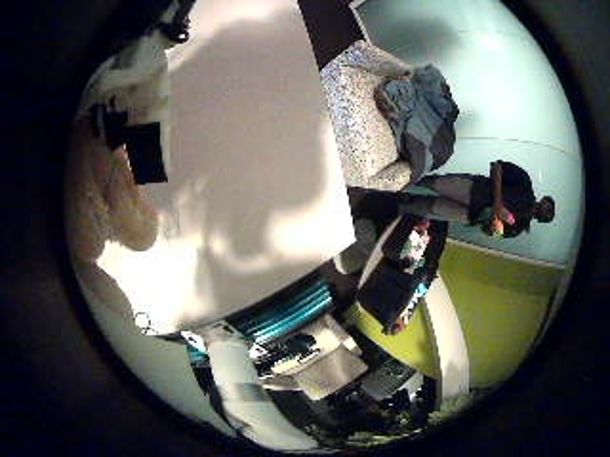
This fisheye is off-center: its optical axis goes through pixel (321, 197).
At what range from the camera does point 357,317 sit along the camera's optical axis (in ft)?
5.08

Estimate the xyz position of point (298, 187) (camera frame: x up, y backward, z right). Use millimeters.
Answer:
(9, -209, -37)

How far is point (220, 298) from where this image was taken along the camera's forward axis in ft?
0.50

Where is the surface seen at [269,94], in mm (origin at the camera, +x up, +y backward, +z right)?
(138, -166, -75)

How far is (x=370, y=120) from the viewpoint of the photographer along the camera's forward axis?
0.76 m

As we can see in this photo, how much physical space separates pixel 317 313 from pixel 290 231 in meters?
0.29

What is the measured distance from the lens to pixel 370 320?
4.541ft

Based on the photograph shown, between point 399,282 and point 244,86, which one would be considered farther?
point 399,282

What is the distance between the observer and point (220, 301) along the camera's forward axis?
153mm

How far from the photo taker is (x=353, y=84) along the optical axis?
661 mm

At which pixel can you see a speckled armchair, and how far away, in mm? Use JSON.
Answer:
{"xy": [359, 115], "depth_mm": 705}

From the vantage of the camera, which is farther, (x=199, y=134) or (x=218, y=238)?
(x=218, y=238)

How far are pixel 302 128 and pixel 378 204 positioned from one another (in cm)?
160.1

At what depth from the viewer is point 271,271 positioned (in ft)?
0.65

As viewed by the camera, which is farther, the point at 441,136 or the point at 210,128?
the point at 441,136

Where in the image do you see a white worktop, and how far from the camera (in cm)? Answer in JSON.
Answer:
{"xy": [256, 162], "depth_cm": 17.2}

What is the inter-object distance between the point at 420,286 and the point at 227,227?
103.0cm

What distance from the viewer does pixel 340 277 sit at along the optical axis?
143.2 centimetres

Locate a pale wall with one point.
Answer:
(506, 86)

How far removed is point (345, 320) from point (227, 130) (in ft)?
8.11
